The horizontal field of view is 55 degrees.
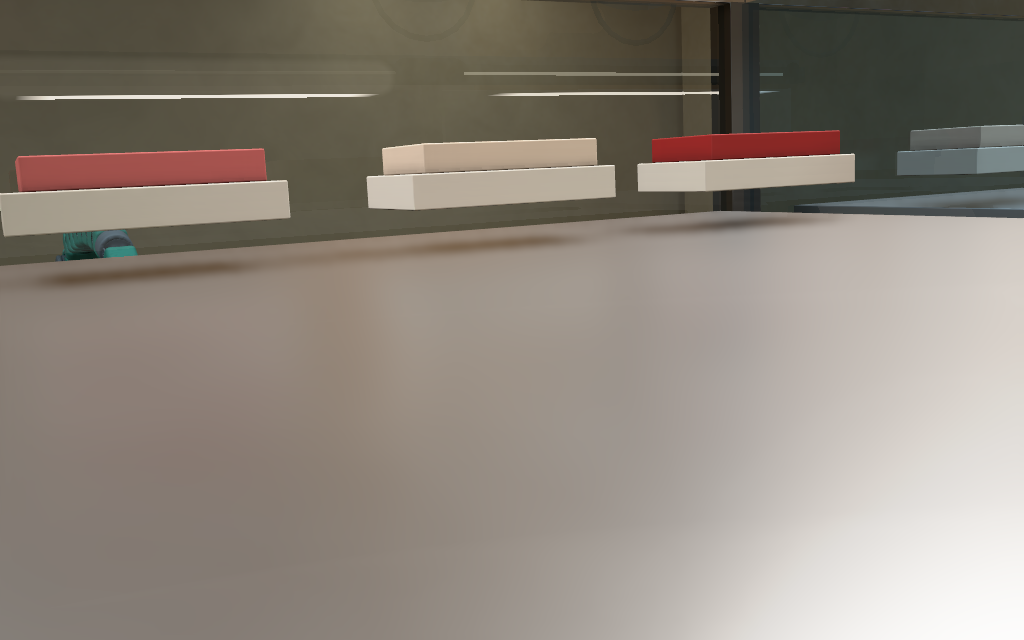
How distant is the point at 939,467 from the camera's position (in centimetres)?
29.1

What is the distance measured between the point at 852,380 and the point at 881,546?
0.183 m

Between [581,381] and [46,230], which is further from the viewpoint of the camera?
[46,230]

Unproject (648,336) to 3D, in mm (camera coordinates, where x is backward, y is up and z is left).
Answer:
(-533, -9, -75)

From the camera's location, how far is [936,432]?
0.327 m

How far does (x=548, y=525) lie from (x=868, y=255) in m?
0.726

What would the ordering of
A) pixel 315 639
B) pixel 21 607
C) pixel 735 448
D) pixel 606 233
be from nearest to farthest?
pixel 315 639
pixel 21 607
pixel 735 448
pixel 606 233

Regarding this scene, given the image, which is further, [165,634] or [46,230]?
[46,230]

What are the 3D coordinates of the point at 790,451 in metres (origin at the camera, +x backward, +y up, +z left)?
(-0.314, -0.042, -0.089)

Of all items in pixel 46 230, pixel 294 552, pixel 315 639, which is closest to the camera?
pixel 315 639

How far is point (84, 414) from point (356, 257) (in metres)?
0.740

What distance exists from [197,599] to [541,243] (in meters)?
1.020

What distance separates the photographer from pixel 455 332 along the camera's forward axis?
57.6 centimetres

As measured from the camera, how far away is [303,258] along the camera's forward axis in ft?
3.816

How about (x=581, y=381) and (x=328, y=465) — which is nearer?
(x=328, y=465)

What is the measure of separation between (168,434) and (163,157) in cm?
71.0

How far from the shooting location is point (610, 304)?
2.172 feet

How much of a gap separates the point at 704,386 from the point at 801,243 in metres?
0.696

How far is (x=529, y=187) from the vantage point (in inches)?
47.24

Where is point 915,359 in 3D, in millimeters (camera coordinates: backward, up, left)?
(-443, -18, -183)

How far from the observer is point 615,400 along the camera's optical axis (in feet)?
1.286

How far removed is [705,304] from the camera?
25.27 inches

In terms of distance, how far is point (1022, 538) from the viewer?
23.6 centimetres
